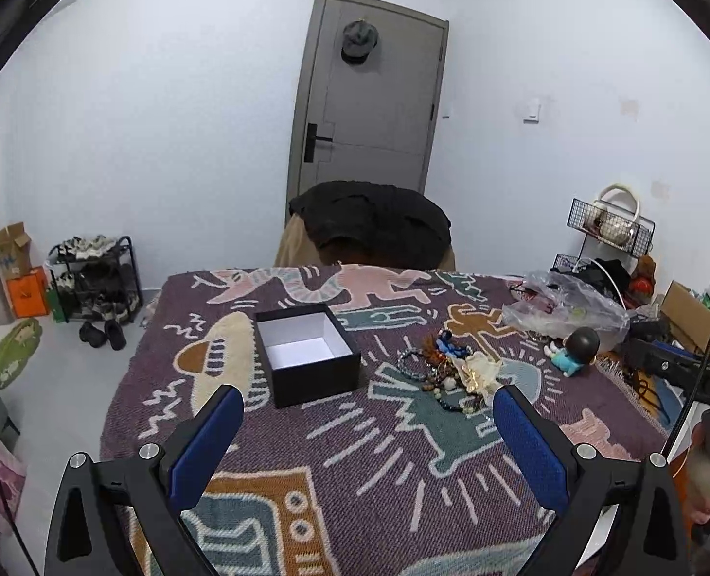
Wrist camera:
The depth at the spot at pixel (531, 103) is 95 cm.
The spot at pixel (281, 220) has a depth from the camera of 177 cm.
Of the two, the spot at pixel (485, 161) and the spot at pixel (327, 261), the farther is the spot at pixel (485, 161).
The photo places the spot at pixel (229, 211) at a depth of 164 cm.
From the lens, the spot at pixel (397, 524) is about 20 cm away.
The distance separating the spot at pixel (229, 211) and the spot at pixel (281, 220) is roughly 33 cm.
